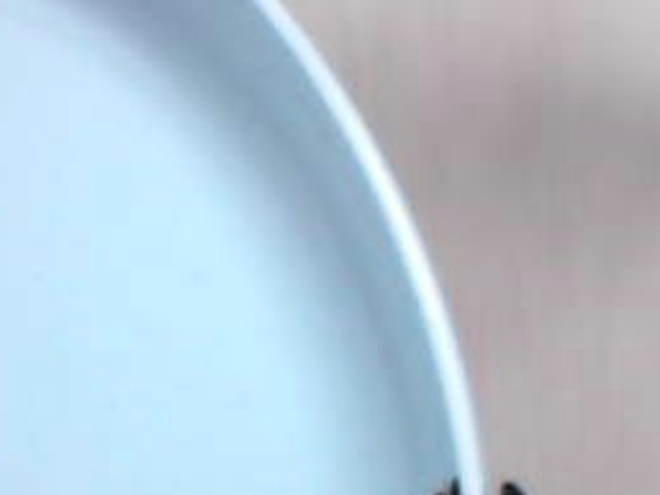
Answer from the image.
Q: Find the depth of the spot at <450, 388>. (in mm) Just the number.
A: 131
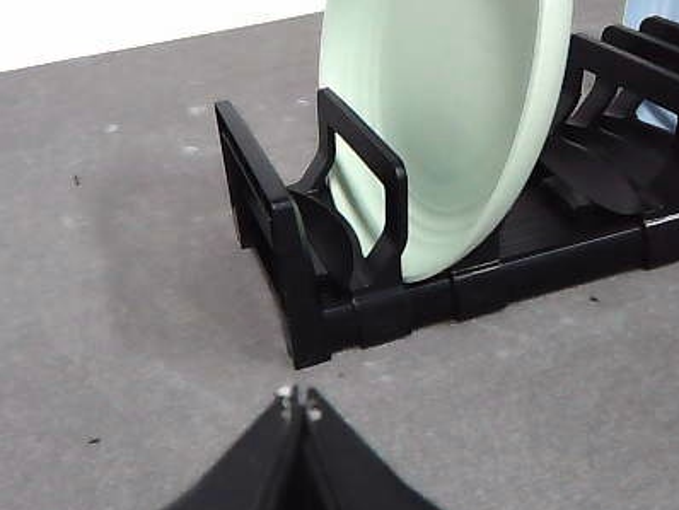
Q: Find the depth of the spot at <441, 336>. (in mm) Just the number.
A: 335
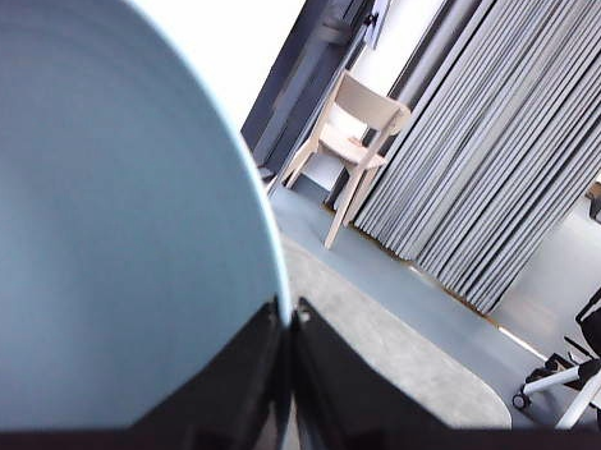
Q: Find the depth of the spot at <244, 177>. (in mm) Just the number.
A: 139
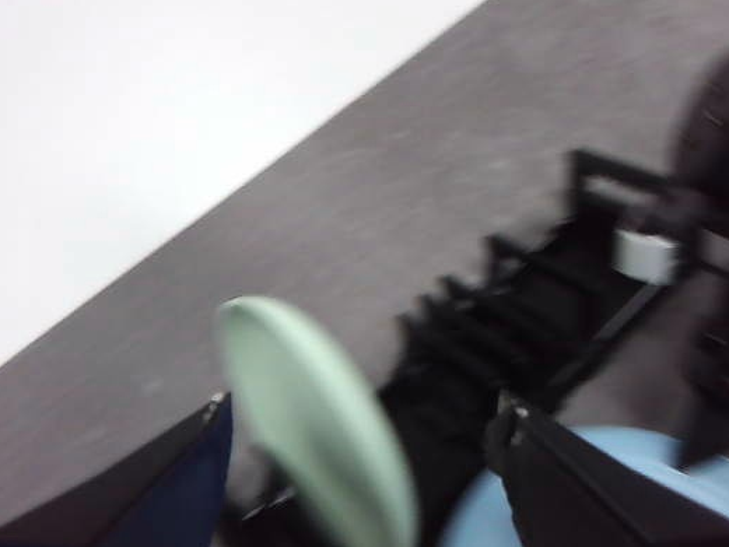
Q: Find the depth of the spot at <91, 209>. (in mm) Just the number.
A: 745
